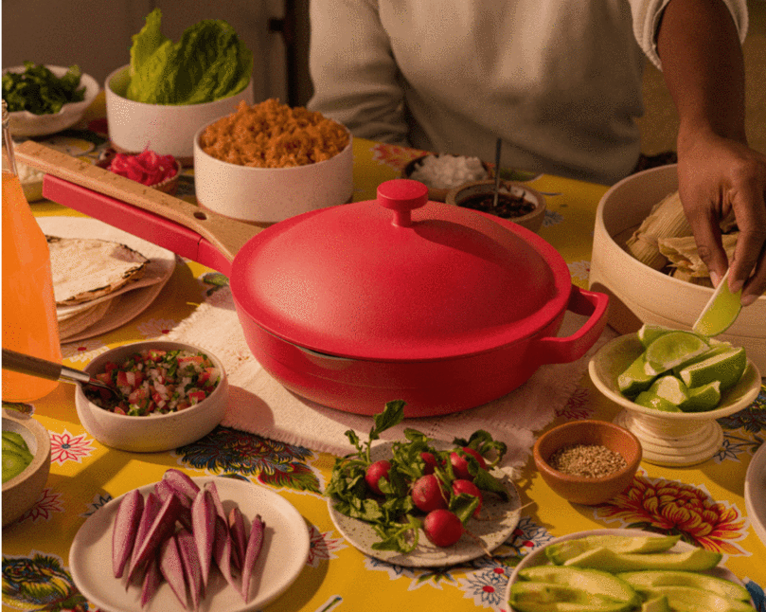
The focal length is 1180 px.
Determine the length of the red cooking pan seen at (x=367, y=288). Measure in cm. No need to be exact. 46 centimetres
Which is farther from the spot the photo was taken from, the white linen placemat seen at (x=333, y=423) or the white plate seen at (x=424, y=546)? The white linen placemat
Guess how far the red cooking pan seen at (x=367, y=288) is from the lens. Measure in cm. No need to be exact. 87 centimetres
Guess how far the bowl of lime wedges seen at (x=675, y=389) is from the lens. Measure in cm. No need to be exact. 85 centimetres
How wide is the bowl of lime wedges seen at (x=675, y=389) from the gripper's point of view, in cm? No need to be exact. 12 centimetres
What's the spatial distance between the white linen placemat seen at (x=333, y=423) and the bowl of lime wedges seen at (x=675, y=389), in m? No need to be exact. 0.26 metres
